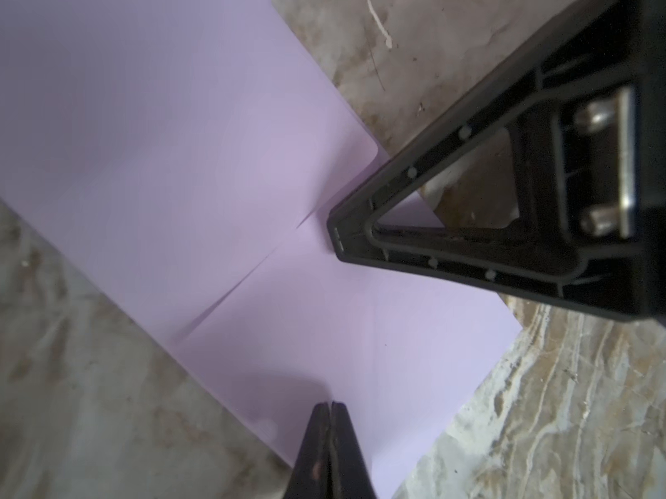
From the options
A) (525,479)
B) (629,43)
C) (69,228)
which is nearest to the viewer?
(629,43)

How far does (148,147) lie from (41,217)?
36mm

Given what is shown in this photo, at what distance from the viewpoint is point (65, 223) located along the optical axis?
0.085 meters

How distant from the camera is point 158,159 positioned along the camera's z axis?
0.090m

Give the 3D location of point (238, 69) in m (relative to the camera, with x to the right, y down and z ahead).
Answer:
(-0.032, -0.056, 0.097)

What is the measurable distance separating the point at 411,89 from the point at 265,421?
126mm

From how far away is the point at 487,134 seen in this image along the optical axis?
6.6 centimetres

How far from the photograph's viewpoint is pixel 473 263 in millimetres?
78

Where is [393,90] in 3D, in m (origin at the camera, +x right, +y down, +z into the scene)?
(0.023, -0.056, 0.109)

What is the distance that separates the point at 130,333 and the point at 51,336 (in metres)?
0.021

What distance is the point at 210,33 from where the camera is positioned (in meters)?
0.095

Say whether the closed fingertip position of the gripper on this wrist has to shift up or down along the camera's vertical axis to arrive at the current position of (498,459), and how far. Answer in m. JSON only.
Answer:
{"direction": "down", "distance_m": 0.029}

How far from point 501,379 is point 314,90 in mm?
132

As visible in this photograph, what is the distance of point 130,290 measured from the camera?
0.088m

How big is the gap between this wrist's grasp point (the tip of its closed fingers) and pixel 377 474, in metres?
0.033

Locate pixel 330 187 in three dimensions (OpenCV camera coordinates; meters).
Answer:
(-0.001, -0.020, 0.102)

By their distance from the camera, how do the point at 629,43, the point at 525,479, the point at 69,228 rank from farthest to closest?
1. the point at 525,479
2. the point at 69,228
3. the point at 629,43

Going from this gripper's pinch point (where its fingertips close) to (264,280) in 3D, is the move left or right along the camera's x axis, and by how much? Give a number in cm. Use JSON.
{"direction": "left", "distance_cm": 2.2}

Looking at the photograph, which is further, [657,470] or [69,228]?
[657,470]

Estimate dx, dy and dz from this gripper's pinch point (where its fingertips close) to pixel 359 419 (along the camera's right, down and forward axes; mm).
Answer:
(11, 4, 10)

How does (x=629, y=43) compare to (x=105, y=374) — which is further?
(x=105, y=374)

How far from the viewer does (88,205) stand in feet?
0.282

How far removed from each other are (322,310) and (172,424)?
60 millimetres

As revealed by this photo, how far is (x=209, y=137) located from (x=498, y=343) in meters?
0.133

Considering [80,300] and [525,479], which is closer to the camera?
[80,300]

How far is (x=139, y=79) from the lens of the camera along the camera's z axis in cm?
9.0

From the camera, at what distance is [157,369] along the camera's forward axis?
89 mm
